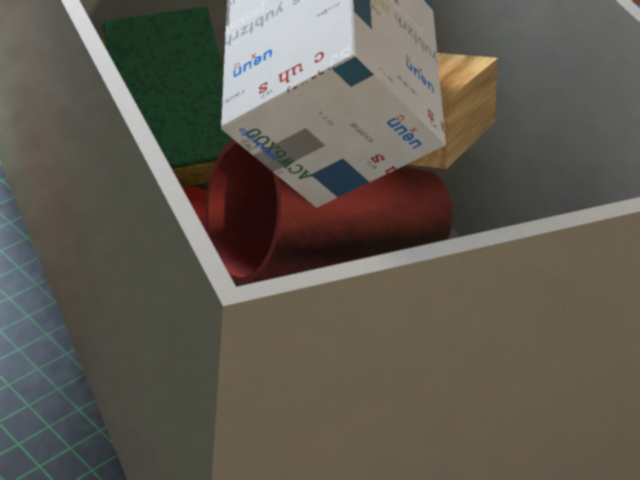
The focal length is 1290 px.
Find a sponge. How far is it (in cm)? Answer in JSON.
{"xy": [174, 85], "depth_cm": 72.6}
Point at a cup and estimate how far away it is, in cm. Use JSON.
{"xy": [311, 229], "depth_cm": 58.4}
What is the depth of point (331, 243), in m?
0.595
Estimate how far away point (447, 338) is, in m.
0.498
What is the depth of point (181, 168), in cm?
71.9
